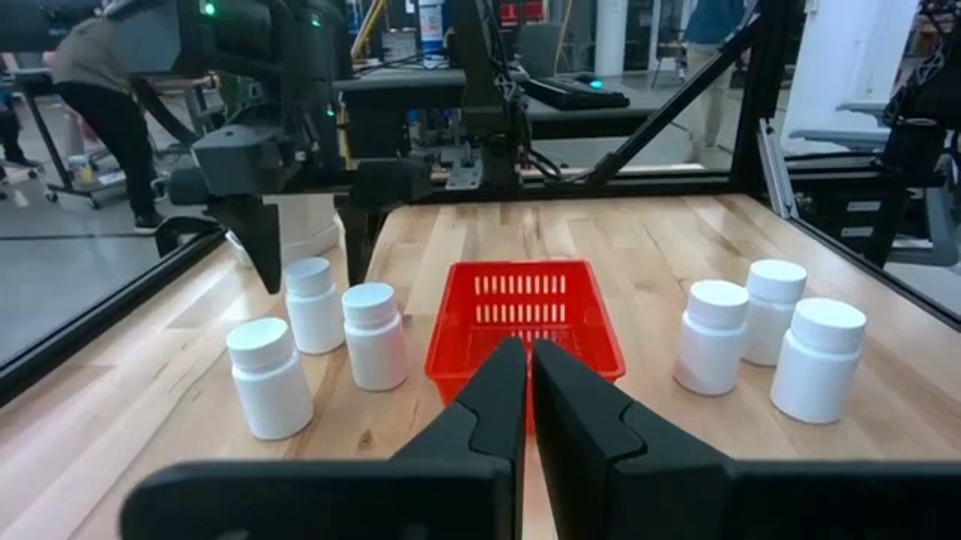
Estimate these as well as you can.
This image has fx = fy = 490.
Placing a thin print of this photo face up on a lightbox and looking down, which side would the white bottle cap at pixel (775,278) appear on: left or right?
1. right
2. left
1. right
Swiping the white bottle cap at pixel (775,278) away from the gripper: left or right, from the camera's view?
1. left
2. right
2. right
